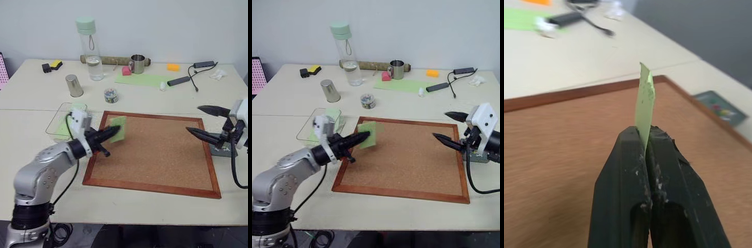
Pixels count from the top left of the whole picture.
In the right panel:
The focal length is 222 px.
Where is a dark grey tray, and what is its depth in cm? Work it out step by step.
Location: (719, 108)
Opposite edges: (700, 92), (741, 122)
Size in the image = sqrt((741 - 700)^2 + (122 - 92)^2) = 51 px
Physical size ≈ 9.9 cm
Distance = focal length * physical size / size in the image = 222 * 9.9 / 51 = 43.1 cm
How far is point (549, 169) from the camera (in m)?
0.193
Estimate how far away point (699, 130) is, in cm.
33.0
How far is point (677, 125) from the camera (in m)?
0.317
